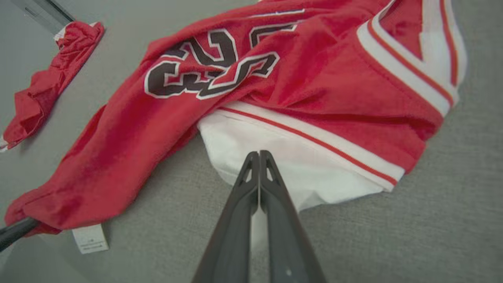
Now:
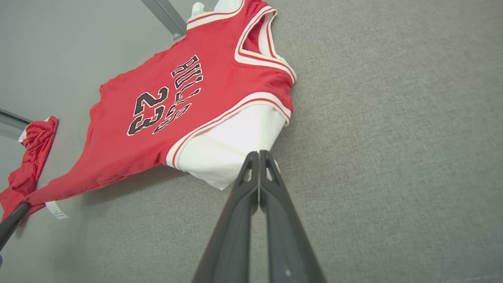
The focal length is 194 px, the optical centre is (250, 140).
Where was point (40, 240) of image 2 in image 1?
[41, 172]
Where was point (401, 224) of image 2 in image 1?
out of view
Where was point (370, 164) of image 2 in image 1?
out of view
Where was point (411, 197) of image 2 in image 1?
out of view
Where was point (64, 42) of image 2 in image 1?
out of view
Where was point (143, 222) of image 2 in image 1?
[189, 241]
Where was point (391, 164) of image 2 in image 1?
out of view
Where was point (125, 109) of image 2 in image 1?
hidden
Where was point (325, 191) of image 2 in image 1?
out of view
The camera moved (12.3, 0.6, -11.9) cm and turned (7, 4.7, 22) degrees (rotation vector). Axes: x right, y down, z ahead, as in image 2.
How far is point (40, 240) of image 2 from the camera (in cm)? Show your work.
In image 1: (41, 172)
Lens distortion: too large to triangulate
Depth by eye ≈ 37.4 cm
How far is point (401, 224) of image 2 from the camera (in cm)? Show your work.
In image 1: out of view, so can't triangulate
Depth by eye ≈ 15.9 cm
